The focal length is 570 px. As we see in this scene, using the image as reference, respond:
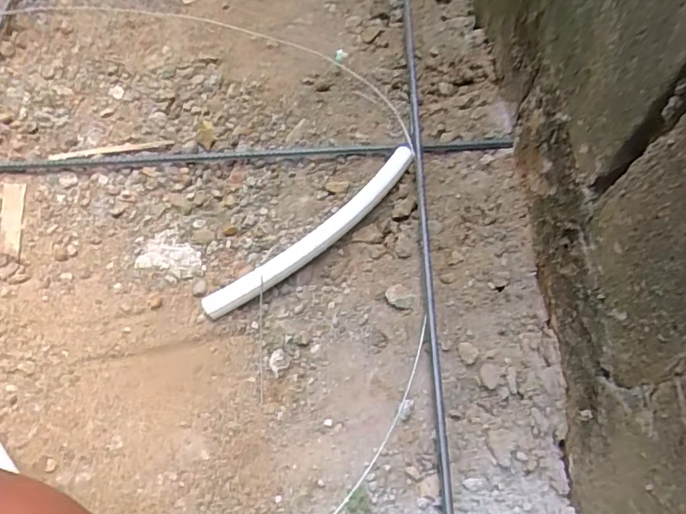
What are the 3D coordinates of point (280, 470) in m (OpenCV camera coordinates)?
(-0.062, 0.212, 0.562)

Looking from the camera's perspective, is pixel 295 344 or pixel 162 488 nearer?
pixel 162 488

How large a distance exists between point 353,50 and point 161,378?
55.4 cm

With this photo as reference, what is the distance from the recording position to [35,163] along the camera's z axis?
0.734m

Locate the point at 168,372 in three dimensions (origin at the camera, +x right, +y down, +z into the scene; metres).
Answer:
(-0.186, 0.123, 0.605)

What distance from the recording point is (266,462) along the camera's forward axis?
565 mm

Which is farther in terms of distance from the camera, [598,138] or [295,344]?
[295,344]

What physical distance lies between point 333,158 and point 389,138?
82 millimetres

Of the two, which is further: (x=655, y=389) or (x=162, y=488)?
(x=162, y=488)

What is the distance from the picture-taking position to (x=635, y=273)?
0.461 m

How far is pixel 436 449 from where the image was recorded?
569 mm

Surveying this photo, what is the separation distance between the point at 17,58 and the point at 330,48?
46.5cm

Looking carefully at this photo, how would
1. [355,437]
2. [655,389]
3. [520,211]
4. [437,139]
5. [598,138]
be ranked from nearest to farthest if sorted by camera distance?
1. [655,389]
2. [598,138]
3. [355,437]
4. [520,211]
5. [437,139]

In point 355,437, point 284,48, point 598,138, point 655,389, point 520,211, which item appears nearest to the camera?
point 655,389

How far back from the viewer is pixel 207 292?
2.118ft

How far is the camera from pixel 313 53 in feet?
2.758

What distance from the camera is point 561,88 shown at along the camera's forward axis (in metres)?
0.606

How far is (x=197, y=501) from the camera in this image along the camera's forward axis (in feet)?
1.788

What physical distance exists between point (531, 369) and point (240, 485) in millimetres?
323

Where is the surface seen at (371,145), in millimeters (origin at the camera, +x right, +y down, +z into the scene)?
(37, -148, 755)

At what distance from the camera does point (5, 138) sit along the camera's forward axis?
30.02 inches

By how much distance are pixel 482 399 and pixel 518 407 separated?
0.122ft

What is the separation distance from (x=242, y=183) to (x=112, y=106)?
23.9 cm
